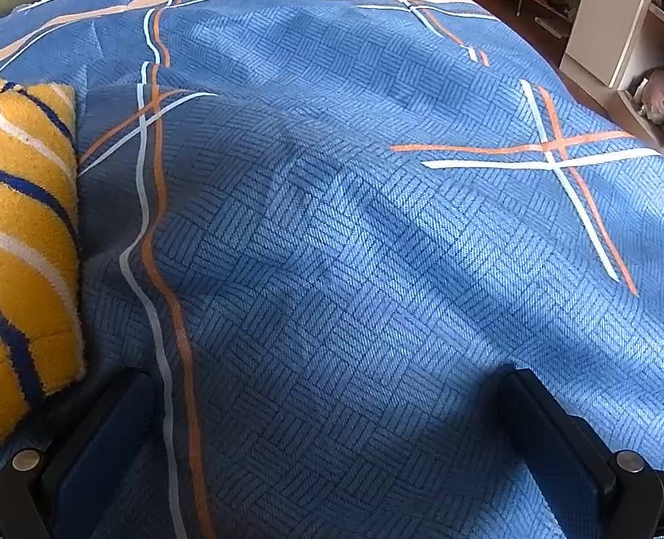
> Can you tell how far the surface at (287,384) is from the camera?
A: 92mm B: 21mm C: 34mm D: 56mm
A
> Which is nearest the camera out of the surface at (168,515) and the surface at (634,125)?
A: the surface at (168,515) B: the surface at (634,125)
A
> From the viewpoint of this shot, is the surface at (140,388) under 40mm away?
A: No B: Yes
A
